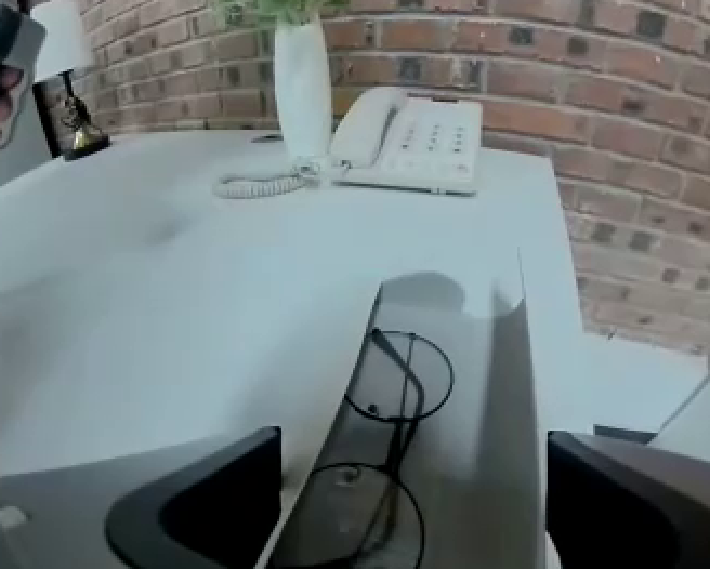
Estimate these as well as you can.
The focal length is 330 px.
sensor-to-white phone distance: 14 in
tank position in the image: not in this picture
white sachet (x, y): not in this picture
